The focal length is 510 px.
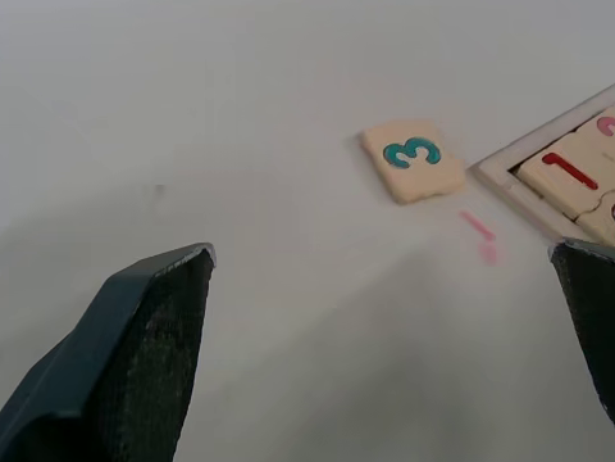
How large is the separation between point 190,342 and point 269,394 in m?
0.04

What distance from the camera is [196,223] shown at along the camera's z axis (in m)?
0.15

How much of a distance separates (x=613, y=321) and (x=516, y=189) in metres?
0.10

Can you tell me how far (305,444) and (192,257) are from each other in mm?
54

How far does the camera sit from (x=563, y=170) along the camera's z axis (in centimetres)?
17.4

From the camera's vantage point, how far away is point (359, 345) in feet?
0.44

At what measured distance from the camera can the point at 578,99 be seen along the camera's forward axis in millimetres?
212

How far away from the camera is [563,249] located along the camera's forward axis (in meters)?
0.10

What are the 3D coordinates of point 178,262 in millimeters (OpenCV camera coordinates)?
(-22, 5, 87)

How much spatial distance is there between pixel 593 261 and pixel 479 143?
11.1 cm

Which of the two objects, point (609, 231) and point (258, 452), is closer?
point (258, 452)

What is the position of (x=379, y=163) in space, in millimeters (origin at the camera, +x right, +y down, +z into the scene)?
(25, -23, 173)

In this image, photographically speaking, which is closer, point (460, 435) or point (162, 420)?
point (162, 420)

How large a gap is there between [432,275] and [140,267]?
0.09 m

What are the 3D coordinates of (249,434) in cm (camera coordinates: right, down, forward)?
(-1.3, 4.5, 11.7)

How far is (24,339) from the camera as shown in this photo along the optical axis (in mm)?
128

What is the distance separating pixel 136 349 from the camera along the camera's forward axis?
0.223 feet

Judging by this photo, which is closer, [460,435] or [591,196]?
[460,435]

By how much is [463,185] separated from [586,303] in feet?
0.29

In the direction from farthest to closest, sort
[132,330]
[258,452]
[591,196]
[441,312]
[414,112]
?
[414,112], [591,196], [441,312], [258,452], [132,330]

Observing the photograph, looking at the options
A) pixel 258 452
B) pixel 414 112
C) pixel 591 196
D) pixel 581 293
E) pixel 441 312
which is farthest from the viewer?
pixel 414 112

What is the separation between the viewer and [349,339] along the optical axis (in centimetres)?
13.4

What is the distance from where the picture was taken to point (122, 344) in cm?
6.4
